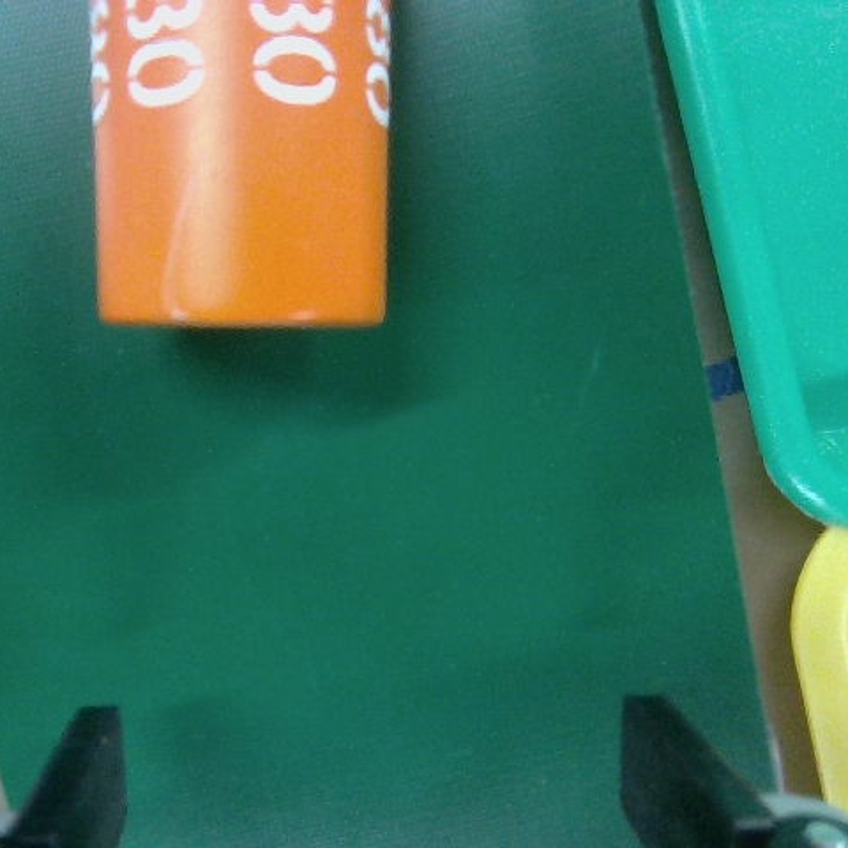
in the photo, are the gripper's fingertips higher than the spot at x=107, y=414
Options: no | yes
no
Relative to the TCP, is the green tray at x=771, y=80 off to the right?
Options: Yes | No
Yes
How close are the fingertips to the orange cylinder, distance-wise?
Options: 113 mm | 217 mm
113 mm
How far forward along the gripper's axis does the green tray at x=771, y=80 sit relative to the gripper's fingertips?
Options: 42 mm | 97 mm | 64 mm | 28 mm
64 mm
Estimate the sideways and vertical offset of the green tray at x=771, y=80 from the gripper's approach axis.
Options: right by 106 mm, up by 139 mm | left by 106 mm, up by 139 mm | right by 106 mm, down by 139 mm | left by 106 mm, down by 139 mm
right by 106 mm, up by 139 mm
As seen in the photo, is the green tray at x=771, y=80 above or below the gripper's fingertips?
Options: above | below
above
